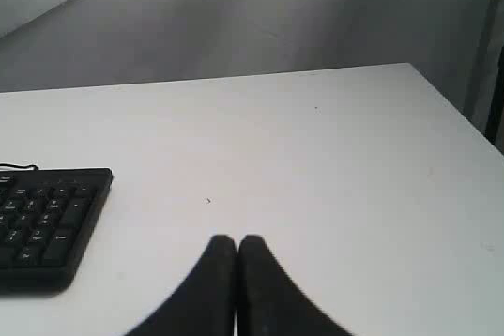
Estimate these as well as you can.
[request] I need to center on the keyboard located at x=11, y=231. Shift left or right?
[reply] left
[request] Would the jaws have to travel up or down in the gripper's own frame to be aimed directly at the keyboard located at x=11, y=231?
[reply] down
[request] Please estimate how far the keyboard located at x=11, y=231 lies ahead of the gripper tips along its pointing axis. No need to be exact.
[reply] approx. 24 cm
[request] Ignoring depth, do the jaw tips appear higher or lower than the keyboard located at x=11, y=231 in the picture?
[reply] lower
